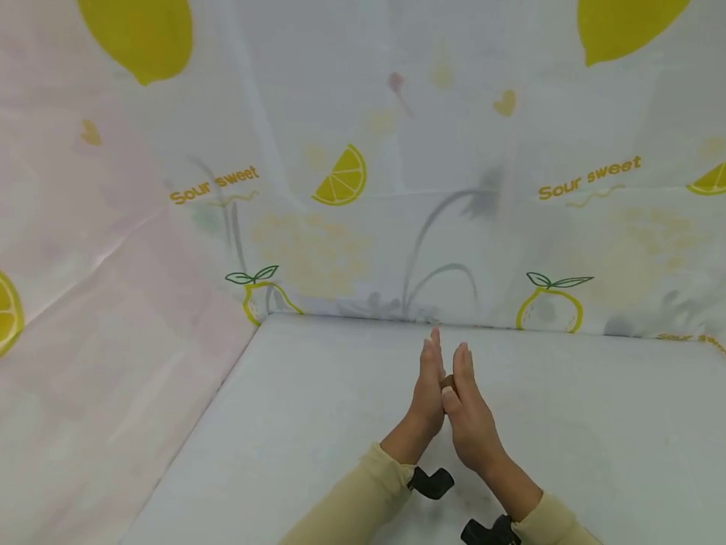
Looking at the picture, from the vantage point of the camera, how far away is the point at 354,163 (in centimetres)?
55.1

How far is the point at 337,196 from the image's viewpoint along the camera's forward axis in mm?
594

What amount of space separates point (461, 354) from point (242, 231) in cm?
47.5

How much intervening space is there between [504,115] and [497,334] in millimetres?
488

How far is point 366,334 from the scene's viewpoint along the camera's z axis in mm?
785

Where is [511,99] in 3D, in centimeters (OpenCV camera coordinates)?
(19.7, -25.5, 45.2)

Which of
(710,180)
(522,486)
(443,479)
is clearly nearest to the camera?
(522,486)

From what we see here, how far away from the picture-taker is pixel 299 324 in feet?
2.752

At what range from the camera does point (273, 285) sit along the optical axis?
81.0 cm

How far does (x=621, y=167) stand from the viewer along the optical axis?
1.629 ft

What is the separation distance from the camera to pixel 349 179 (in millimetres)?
570

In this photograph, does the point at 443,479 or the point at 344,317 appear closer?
the point at 443,479

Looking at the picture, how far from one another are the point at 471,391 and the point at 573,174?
0.386 m

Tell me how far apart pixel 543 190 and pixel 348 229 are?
12.80 inches

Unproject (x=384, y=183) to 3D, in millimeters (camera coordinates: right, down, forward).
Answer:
(34, -156, 560)

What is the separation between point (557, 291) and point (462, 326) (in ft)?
0.708

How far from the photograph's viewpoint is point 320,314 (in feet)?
2.733

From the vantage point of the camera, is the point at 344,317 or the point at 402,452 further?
the point at 344,317

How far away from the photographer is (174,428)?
596mm

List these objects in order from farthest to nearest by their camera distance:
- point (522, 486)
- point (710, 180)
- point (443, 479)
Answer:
point (710, 180) > point (443, 479) > point (522, 486)

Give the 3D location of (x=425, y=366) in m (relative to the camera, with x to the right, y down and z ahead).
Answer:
(0.079, 0.133, 0.447)

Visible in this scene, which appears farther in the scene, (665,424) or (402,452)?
(665,424)

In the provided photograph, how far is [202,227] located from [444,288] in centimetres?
46.8
